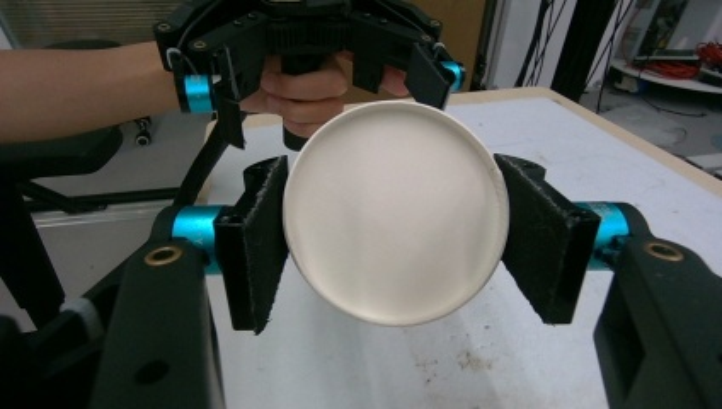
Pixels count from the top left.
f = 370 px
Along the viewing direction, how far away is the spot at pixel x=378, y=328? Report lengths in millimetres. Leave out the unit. 253
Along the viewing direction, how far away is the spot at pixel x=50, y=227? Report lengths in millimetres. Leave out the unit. 1395
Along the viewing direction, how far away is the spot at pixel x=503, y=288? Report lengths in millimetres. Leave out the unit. 281
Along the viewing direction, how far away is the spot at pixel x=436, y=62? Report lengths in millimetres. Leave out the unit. 180
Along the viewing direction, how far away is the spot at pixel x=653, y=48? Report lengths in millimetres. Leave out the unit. 2526
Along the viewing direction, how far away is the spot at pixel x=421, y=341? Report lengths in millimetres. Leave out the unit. 245
